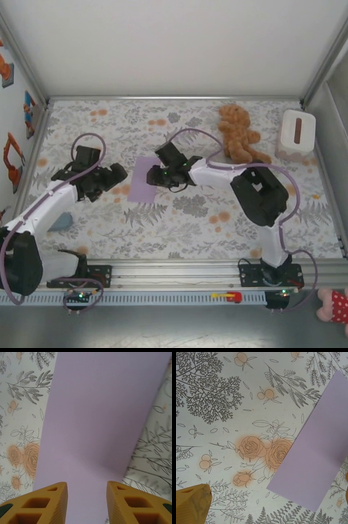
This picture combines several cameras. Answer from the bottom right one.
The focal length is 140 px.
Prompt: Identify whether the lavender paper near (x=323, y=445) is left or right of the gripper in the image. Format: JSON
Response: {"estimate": "right"}

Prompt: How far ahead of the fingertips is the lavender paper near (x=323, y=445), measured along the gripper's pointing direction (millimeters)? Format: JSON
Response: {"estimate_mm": 120}

